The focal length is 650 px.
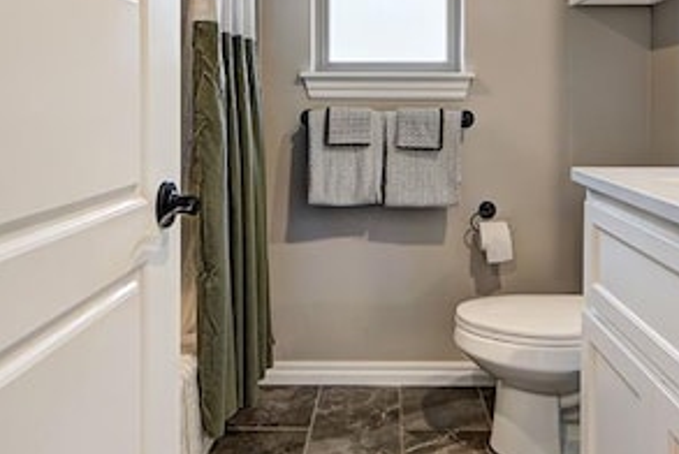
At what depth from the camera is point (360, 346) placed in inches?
101

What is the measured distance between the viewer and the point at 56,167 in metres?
0.67

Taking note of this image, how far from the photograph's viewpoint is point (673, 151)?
215 centimetres

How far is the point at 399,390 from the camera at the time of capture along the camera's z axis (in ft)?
8.31

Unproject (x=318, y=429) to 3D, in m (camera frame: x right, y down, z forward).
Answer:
(-0.06, 0.64, 2.27)

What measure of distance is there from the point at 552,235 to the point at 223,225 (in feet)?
4.17

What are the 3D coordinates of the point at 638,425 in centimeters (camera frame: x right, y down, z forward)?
(54, 35, 123)

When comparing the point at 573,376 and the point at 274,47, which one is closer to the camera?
the point at 573,376

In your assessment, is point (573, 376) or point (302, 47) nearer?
point (573, 376)

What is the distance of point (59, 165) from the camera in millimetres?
674

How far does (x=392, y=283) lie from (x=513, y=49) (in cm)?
99

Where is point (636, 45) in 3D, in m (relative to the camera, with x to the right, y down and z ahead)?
(1.11, -0.68, 2.30)

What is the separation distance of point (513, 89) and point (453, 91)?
0.23 meters

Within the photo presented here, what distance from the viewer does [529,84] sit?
2365 millimetres

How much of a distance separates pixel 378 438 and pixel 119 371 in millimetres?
1480

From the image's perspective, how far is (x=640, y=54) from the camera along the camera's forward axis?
231 centimetres

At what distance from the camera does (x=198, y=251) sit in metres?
1.89

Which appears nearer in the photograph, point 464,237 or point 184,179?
point 184,179

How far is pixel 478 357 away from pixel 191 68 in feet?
3.84

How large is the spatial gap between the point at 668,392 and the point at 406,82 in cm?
153

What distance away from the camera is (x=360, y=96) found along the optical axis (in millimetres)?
2397
